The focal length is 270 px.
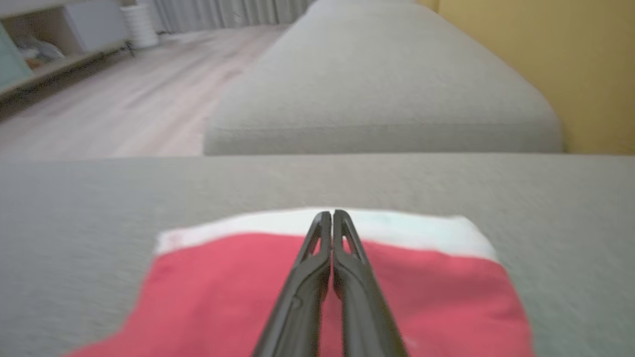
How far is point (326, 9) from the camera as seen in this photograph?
112.4 centimetres

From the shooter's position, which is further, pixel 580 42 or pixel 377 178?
pixel 580 42

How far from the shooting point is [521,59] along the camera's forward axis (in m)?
0.525

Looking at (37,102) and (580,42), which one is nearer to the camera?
(580,42)

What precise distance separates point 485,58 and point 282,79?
0.382 m

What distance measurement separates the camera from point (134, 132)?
1.277 meters

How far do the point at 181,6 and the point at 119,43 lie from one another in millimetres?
1181

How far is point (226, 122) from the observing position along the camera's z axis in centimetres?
43.1

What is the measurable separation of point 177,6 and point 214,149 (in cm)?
367.1

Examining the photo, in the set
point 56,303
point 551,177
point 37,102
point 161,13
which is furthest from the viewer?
point 161,13

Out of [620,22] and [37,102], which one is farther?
[37,102]

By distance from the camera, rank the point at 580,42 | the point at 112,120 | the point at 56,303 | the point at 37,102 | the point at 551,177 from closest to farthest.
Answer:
1. the point at 56,303
2. the point at 551,177
3. the point at 580,42
4. the point at 112,120
5. the point at 37,102

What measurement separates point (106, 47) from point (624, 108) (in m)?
2.968

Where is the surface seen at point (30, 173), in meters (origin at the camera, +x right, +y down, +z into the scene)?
(-0.307, -0.006, 0.295)

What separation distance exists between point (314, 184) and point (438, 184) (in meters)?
0.093

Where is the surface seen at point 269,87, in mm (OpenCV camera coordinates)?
(-79, -149, 468)

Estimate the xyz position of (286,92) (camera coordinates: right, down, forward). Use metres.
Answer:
(-0.049, -0.134, 0.446)

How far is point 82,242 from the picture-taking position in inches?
7.25

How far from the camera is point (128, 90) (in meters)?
1.771

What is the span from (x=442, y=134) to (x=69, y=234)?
0.399 m

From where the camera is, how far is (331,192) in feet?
0.668

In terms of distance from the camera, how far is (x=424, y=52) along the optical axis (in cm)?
53.1

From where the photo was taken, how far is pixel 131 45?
2474mm
